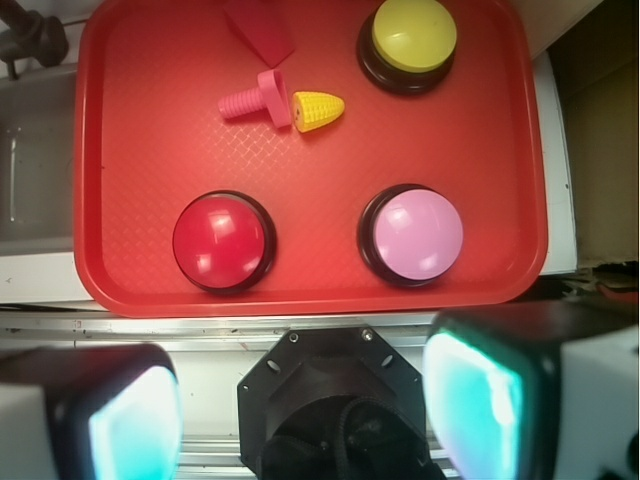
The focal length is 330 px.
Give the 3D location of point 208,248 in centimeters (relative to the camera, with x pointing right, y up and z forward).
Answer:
(-7.3, -0.3, 25.1)

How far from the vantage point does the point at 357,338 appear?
0.873 ft

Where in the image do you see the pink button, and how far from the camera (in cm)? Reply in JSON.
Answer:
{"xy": [416, 233], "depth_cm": 25.6}

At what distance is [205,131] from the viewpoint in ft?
0.951

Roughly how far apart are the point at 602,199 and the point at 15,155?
1.820 ft

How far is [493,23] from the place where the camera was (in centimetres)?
30.0

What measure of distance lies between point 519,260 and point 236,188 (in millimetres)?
261

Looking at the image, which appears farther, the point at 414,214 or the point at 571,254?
the point at 571,254

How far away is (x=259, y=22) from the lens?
29.2 centimetres

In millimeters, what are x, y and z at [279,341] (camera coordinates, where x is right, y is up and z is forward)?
(-20, -78, 267)

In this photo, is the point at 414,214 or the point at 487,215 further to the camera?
the point at 487,215

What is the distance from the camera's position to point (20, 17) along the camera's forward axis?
25.0cm

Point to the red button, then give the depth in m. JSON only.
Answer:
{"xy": [223, 242], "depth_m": 0.252}

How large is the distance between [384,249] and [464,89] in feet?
0.580

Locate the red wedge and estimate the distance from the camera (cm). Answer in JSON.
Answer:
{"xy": [262, 29], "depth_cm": 29.2}

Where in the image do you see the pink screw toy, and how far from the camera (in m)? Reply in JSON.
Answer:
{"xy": [258, 99], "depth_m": 0.270}

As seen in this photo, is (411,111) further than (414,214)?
Yes

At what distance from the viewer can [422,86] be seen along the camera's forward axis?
0.283 meters

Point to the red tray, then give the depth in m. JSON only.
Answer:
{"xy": [130, 200], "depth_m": 0.286}

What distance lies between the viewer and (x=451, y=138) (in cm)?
29.6

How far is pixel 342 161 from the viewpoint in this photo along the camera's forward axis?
0.957ft

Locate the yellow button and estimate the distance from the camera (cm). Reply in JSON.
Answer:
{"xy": [412, 36], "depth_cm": 25.9}

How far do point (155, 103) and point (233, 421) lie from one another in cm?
29.0
